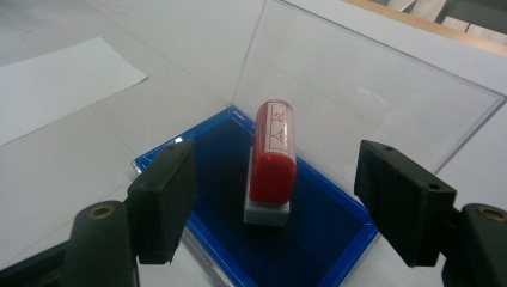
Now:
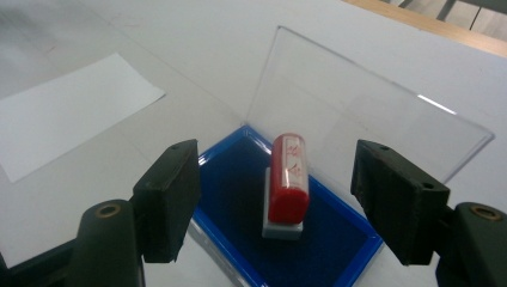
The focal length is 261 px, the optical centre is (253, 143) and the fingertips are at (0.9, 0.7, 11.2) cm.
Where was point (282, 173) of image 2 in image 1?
[266, 140]
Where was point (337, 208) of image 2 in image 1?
[328, 191]
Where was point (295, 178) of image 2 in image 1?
[281, 144]
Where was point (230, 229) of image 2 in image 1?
[207, 213]
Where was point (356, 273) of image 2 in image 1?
[350, 264]
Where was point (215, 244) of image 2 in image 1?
[191, 231]
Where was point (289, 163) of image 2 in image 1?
[274, 129]
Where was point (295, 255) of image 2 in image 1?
[281, 242]
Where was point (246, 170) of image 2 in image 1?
[230, 152]
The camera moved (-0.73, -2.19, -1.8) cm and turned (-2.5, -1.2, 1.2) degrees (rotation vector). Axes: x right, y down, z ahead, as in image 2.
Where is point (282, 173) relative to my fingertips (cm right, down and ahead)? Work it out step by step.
In image 1: (266, 140)
Lens distortion: small
Corrected for the turn = (266, 140) rotated by (2.5, 1.2, -1.2) degrees = (271, 128)
Disparity in y = 128 - 173 = -45 px
Pixels from centre = 128 - 143 = -15 px
Depth = (focal length * move down - pixels from centre * move ahead) / disparity = (261 * (-2.19) - (-15) * (-1.8)) / (-45) = (-571.59 - 27) / (-45) = -598.59 / (-45) = 13.3 cm
Right of the camera = (x - centre x) * depth / focal length = (282 - 253) * 13.3 / 261 = 1.5 cm
Down from the camera = (y - centre y) * depth / focal length = (173 - 143) * 13.3 / 261 = 1.5 cm
Offset = (right, down, depth) - fingertips = (1.5, 1.5, 13.3) - (0.9, 0.7, 11.2) = (0.6, 0.8, 2.1) cm
Between the fingers? no
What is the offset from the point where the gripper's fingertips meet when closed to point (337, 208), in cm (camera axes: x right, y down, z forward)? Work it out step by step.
In image 1: (328, 191)
Lens distortion: small
Corrected for the turn = (328, 191) rotated by (2.5, 1.2, -1.2) degrees = (334, 178)
Disparity in y = 178 - 208 = -30 px
Pixels from centre = 178 - 143 = 35 px
Depth = (focal length * move down - pixels from centre * move ahead) / disparity = (261 * (-2.19) - 35 * (-1.8)) / (-30) = (-571.59 - (-63)) / (-30) = -508.59 / (-30) = 17.0 cm
Right of the camera = (x - centre x) * depth / focal length = (337 - 253) * 17.0 / 261 = 5.5 cm
Down from the camera = (y - centre y) * depth / focal length = (208 - 143) * 17.0 / 261 = 4.2 cm
Offset = (right, down, depth) - fingertips = (5.5, 4.2, 17.0) - (0.9, 0.7, 11.2) = (4.6, 3.5, 5.8) cm
Between the fingers? no
